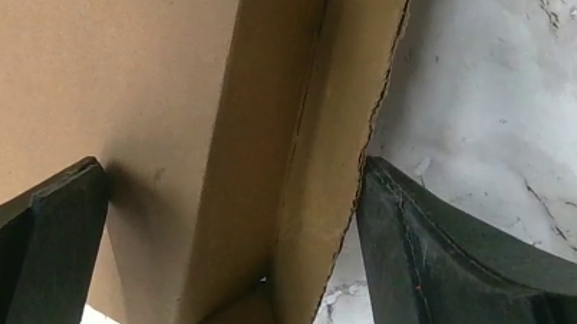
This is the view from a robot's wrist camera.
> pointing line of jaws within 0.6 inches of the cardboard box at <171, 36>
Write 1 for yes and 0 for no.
0
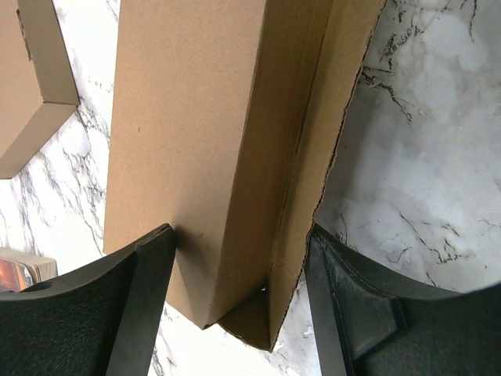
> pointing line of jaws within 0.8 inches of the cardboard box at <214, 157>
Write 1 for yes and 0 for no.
0
